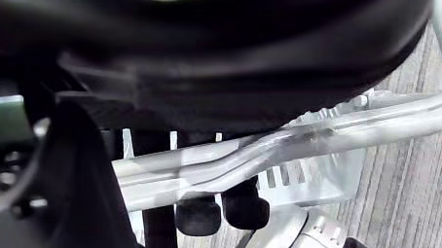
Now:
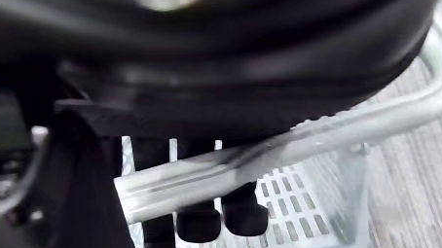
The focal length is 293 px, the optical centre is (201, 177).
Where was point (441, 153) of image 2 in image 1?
out of view
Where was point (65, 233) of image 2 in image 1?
on the gripper
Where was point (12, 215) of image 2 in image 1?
on the gripper
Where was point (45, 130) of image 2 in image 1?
moved
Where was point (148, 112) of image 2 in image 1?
on the gripper
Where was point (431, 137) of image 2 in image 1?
out of view
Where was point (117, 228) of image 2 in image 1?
on the gripper
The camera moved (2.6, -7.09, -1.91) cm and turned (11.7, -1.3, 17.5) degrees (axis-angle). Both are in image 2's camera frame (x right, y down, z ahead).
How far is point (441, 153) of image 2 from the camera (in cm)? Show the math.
In image 1: out of view, so can't triangulate
Depth ≈ 55.0 cm
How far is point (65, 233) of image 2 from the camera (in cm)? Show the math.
In image 1: it moves with the camera, so can't triangulate
Depth ≈ 5.1 cm
